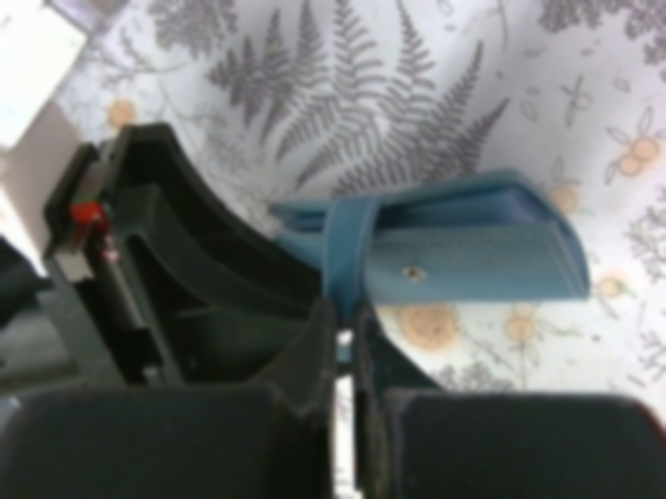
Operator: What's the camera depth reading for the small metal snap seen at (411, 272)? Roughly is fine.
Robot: approximately 0.16 meters
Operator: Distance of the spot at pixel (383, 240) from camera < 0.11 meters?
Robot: no
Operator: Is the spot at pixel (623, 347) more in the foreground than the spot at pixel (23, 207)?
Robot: no
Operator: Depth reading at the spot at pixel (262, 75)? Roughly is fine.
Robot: approximately 0.24 meters
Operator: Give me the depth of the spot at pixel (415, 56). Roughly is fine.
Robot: approximately 0.21 meters
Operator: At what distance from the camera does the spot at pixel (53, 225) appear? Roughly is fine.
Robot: approximately 0.12 meters
